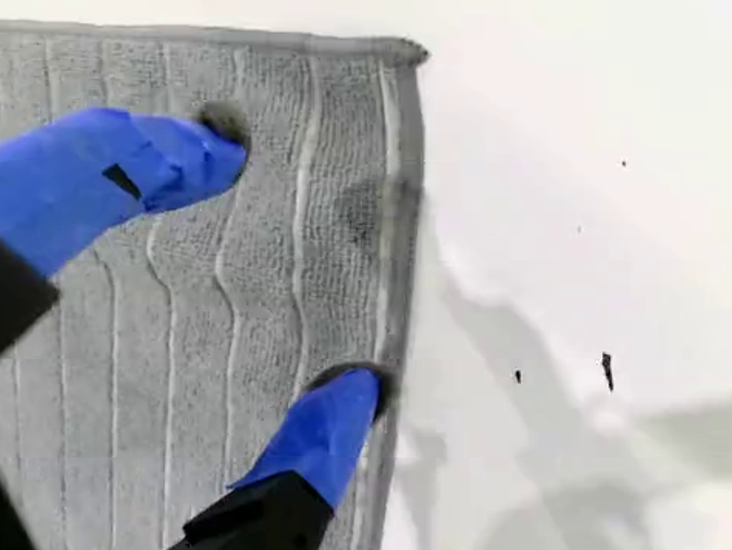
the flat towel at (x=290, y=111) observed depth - 18.6 centimetres
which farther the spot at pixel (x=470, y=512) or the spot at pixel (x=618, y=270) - the spot at pixel (x=470, y=512)
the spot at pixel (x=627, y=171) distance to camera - 15.1 centimetres
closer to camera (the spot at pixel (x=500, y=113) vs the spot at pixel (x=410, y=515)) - the spot at pixel (x=500, y=113)
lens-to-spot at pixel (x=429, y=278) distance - 18.1 centimetres
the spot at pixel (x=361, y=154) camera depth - 17.9 centimetres
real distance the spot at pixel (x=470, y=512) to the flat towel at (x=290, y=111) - 11.8 centimetres
